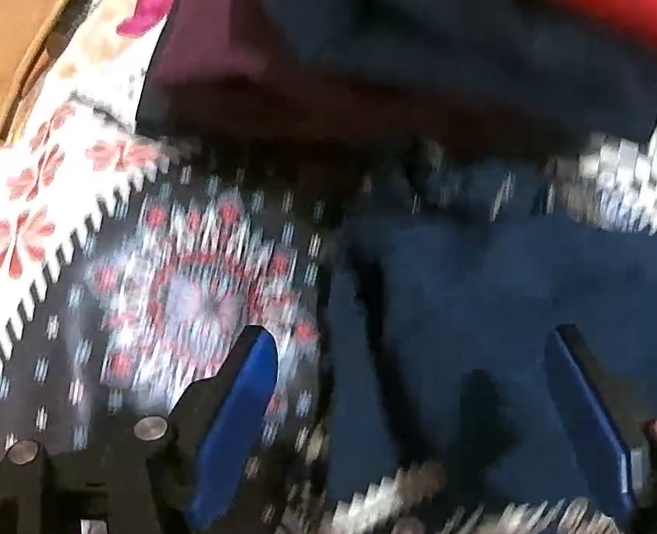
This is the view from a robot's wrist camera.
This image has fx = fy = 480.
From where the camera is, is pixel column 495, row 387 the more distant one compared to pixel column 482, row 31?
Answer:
Yes.
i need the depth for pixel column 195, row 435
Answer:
8.0 centimeters.
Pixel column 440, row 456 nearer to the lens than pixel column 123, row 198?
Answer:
Yes.
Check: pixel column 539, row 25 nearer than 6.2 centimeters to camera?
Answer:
No.
